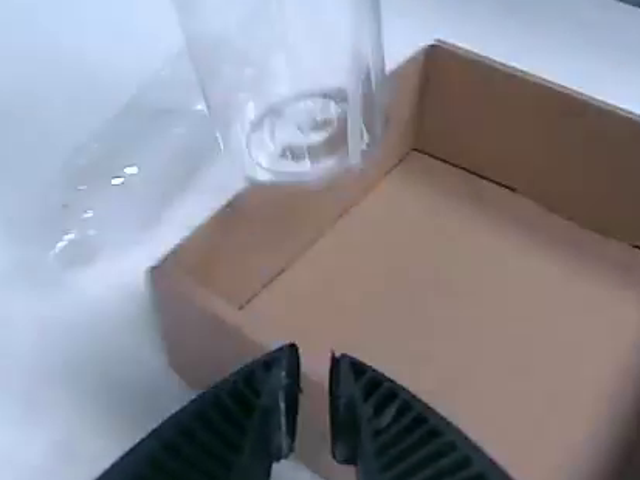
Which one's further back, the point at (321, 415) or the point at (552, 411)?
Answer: My answer is the point at (552, 411).
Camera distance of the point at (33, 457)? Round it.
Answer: The camera is 22 cm from the point at (33, 457).
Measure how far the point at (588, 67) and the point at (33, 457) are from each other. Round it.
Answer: roughly 34 cm
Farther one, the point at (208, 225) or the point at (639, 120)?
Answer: The point at (639, 120) is farther.
